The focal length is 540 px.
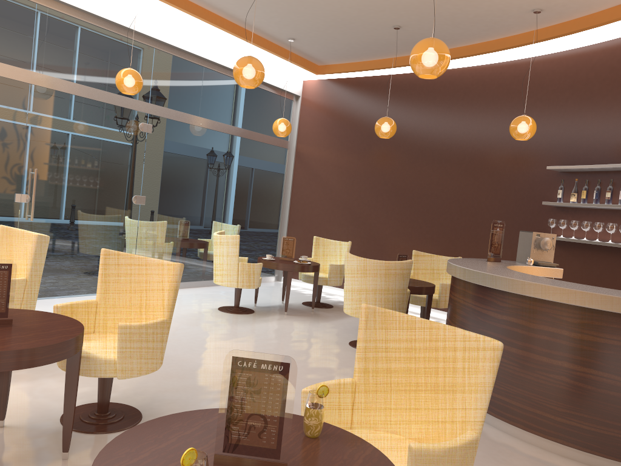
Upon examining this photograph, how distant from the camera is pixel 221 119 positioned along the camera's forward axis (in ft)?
28.1

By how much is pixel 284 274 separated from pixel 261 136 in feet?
9.10

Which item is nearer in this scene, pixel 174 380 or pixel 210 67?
pixel 174 380

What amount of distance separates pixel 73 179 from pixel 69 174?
0.07 metres

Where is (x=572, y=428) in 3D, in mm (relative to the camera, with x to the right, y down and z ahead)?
(1677, 1249, 3446)

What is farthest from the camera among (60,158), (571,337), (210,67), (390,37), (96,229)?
(210,67)

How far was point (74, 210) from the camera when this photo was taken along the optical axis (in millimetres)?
6697

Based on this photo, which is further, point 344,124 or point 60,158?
point 344,124

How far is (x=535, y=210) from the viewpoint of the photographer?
23.4 ft

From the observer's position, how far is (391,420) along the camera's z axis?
2.44 metres

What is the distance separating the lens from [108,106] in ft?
22.7

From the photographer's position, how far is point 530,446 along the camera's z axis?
11.9 ft

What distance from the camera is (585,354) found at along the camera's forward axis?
3413 millimetres

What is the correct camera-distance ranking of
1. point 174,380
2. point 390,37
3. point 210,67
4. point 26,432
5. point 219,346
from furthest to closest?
point 210,67 > point 390,37 > point 219,346 > point 174,380 > point 26,432

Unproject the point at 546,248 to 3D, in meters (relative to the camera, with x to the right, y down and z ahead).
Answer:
(2.40, 0.16, 5.49)

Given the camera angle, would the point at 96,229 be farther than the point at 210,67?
No

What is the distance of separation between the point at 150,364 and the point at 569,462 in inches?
106

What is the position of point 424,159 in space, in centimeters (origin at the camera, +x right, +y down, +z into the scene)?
(180, -116, 852)

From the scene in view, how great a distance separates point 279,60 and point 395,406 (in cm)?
774

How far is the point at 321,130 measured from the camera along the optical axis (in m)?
9.77

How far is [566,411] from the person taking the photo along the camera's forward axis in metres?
3.47

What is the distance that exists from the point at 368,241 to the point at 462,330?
685cm

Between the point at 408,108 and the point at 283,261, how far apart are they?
3.42 m
